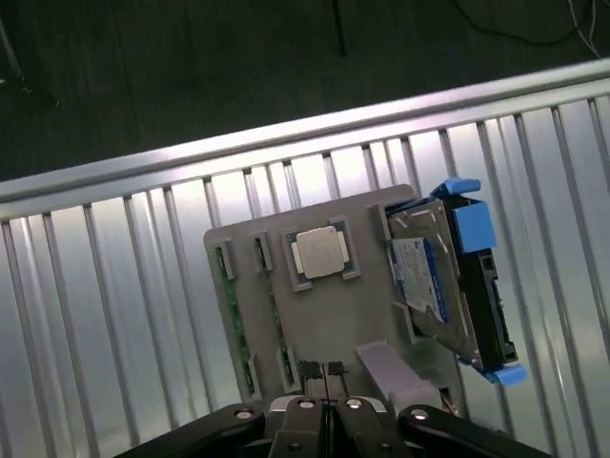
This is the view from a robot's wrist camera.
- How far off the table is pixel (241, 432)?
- Pixel (241, 432) is 0.271 metres above the table.
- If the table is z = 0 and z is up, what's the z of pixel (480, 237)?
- Pixel (480, 237) is 0.161 metres above the table.
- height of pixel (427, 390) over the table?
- Relative to the table, the height of pixel (427, 390) is 0.143 metres.
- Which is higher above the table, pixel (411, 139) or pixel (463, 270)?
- The one that's higher is pixel (463, 270).
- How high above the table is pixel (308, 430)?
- Measured up from the table, pixel (308, 430) is at 0.277 metres.
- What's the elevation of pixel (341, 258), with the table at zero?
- Relative to the table, the height of pixel (341, 258) is 0.022 metres.
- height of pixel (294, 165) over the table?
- Relative to the table, the height of pixel (294, 165) is 0.000 metres.
